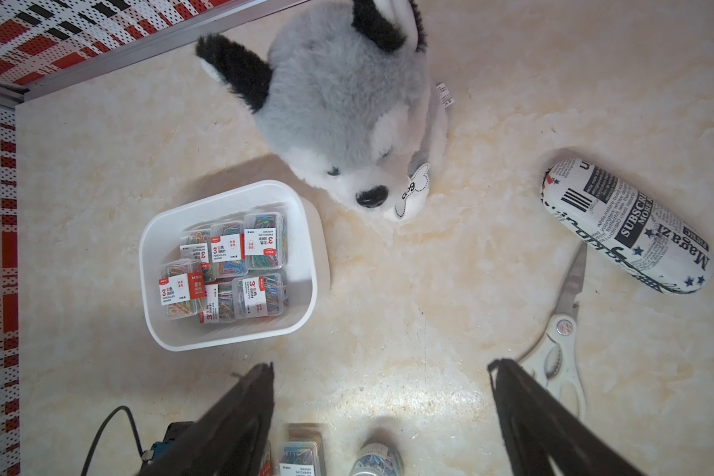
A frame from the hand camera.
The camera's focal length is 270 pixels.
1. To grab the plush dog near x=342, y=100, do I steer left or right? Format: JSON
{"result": "left"}
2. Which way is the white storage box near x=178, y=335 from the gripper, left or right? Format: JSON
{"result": "left"}
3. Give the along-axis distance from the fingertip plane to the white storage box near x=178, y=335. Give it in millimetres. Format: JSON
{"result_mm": 195}
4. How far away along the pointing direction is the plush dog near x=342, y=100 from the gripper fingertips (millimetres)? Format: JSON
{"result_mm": 87}
